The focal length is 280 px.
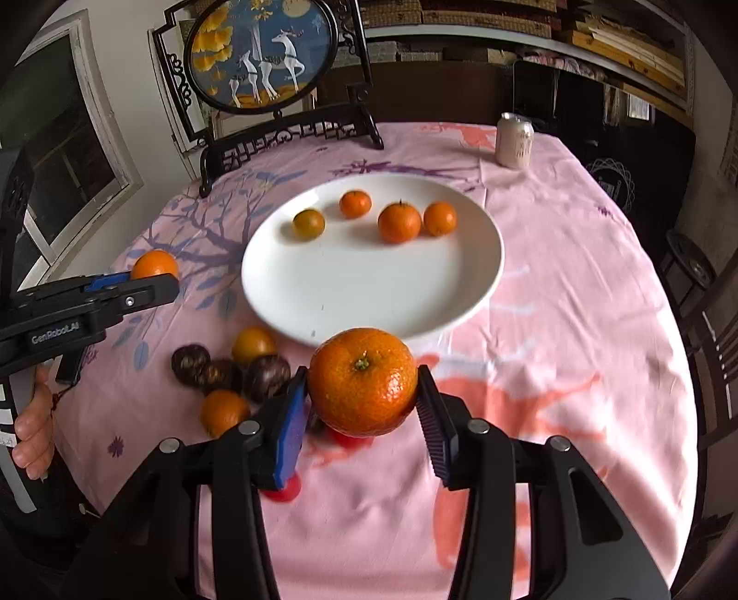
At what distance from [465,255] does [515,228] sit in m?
0.092

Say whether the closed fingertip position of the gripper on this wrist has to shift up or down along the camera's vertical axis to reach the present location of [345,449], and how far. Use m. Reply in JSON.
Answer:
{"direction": "down", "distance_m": 0.066}

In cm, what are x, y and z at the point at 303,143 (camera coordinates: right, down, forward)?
(-14.3, -36.6, 57.5)

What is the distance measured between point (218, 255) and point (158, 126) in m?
1.316

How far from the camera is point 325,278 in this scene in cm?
27.6

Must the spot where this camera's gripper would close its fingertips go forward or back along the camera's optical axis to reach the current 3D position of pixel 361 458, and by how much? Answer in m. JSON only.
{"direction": "forward", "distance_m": 0.043}

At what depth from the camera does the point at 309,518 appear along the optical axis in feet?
0.480

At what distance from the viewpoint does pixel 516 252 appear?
0.269 m

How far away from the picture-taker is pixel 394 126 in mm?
586

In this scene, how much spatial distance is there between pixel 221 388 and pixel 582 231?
42.7 cm

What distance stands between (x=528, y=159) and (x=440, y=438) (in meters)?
0.493

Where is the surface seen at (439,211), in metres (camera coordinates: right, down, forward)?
(0.076, -0.092, 0.274)

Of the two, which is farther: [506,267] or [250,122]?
[250,122]

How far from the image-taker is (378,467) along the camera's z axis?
6.55 inches

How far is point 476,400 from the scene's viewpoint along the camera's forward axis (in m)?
0.184

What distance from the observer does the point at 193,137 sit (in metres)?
0.453

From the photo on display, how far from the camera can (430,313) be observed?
0.230 m

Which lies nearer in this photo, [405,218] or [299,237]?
[405,218]

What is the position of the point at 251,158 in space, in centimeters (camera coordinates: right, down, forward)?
(-26.8, -33.8, 57.0)

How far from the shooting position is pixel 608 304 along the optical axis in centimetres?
20.5

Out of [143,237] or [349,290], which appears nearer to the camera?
[349,290]

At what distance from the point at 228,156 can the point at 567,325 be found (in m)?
0.666

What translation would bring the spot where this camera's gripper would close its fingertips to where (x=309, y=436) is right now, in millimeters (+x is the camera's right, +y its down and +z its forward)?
(-41, 60, 56)

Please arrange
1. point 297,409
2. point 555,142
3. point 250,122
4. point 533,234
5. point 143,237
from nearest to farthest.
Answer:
point 297,409 → point 533,234 → point 143,237 → point 555,142 → point 250,122

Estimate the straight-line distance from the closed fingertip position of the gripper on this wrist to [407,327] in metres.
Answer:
0.102

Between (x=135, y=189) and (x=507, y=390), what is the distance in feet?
5.159

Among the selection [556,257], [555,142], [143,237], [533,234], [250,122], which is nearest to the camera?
[556,257]
